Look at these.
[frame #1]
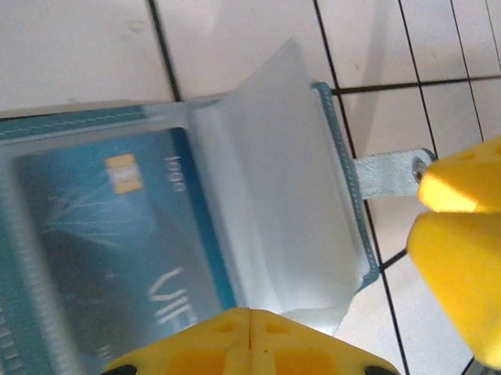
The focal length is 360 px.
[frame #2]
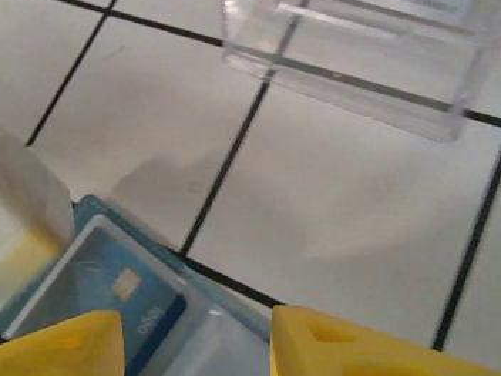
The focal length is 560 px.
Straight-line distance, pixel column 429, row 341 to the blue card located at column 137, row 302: 10.7 cm.
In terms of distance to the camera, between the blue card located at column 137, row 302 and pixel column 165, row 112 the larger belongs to pixel column 165, row 112.
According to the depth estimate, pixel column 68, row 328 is 8.2 cm from the camera.
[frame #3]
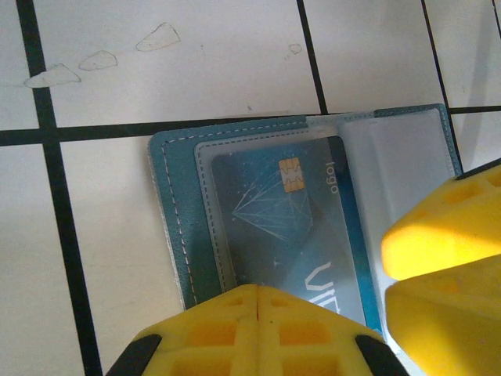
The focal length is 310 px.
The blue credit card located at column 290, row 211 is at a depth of 10.4 cm.
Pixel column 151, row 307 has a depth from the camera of 8.7 cm.
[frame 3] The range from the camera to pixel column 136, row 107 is 9.2 cm.
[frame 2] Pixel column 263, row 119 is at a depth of 24.9 cm.
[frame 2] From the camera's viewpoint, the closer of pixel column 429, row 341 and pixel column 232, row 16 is pixel column 429, row 341.
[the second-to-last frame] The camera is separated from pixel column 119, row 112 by 26.5 cm.
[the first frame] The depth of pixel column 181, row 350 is 7.0 cm.
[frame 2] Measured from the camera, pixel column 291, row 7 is 25.6 cm away.
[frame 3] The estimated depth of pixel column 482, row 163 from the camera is 19.2 cm.
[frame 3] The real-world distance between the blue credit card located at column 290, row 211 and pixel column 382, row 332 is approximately 6.2 cm.
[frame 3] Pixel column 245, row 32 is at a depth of 11.5 cm.
